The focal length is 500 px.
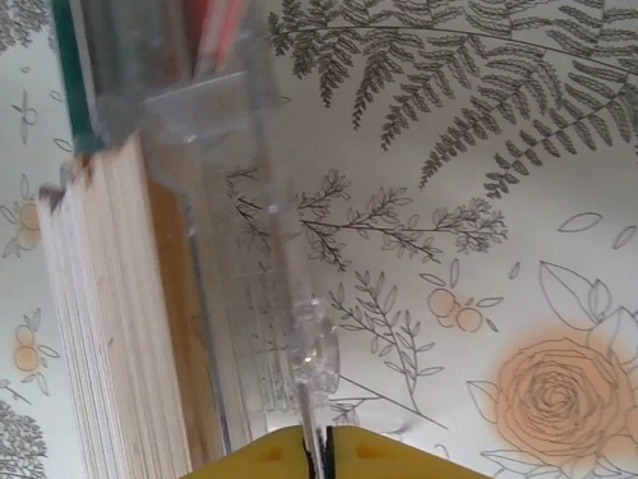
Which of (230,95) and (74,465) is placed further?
(74,465)

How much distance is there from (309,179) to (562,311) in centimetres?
9.5

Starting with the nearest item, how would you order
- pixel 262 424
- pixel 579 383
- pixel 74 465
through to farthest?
pixel 579 383
pixel 262 424
pixel 74 465

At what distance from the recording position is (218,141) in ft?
0.608

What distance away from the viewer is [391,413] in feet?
0.567

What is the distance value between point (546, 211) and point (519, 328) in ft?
0.128

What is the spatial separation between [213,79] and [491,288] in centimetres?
12.3

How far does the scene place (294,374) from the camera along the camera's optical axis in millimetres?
178

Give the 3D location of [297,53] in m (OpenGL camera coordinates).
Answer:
(-0.007, 0.066, -0.179)

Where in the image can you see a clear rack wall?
(225, 121)

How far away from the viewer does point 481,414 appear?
0.165 meters

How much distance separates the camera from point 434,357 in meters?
0.169

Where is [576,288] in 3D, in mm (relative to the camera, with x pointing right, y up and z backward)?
(82, -15, -157)

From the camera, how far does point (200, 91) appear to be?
0.610ft

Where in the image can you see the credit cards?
(123, 339)

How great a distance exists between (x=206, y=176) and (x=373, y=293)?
0.245 feet

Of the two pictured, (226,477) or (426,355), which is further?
(426,355)

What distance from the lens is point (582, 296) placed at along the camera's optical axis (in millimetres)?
157

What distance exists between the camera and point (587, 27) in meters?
0.155
